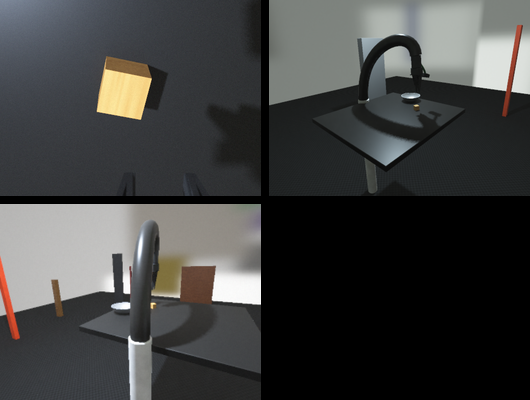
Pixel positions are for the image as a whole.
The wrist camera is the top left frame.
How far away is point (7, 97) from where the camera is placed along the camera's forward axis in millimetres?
235

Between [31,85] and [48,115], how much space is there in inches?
1.04

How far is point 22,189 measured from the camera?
0.269 m

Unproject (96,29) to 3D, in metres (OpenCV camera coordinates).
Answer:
(-0.024, -0.047, 0.218)

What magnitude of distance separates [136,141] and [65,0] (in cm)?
12.0

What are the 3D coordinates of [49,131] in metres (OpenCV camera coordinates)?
(-0.064, 0.026, 0.248)

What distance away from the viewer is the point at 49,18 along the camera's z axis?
0.701 feet

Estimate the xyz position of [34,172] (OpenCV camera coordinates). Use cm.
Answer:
(-8.0, 6.2, 26.3)

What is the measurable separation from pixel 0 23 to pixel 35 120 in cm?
7.6

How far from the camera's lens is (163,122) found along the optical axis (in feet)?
0.818

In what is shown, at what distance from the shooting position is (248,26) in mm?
222

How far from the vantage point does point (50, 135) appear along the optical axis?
0.818ft

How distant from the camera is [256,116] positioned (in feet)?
0.824

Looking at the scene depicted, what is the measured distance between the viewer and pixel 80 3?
0.211 meters

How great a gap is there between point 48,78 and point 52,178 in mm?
90

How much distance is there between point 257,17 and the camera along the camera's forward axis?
0.220m
